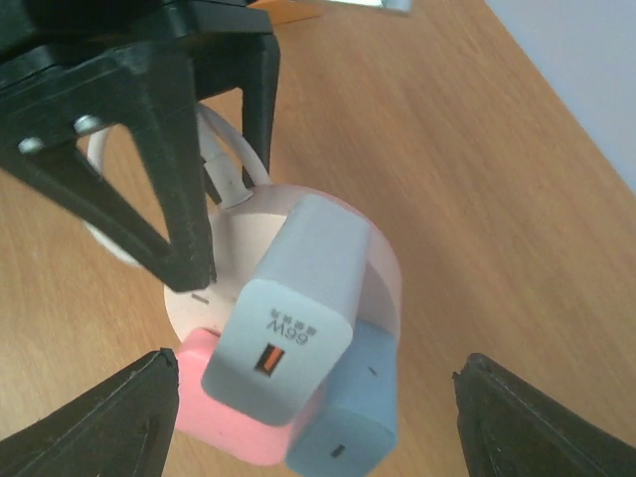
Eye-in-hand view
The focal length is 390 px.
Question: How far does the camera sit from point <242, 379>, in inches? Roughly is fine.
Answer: The distance from the camera to point <242, 379> is 4 inches.

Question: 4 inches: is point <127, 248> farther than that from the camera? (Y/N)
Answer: Y

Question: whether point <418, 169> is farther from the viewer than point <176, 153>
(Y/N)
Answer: Y

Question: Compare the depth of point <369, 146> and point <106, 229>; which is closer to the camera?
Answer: Out of point <369, 146> and point <106, 229>, closest to the camera is point <106, 229>.

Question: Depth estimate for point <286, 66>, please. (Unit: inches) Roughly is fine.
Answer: Looking through the camera, point <286, 66> is about 16 inches away.

